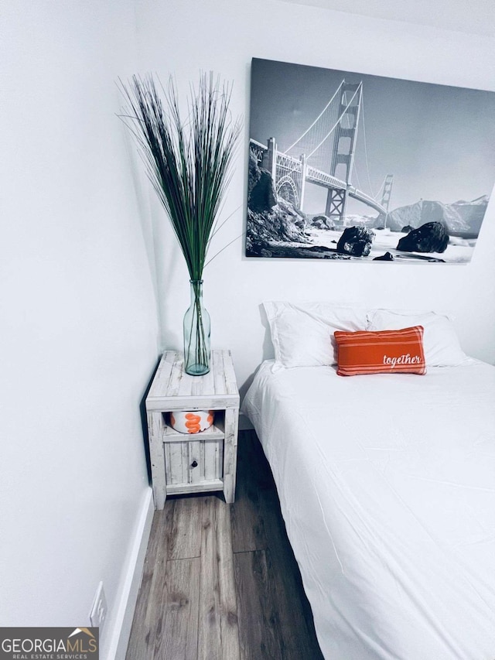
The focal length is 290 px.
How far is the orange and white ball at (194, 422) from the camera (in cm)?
132.6
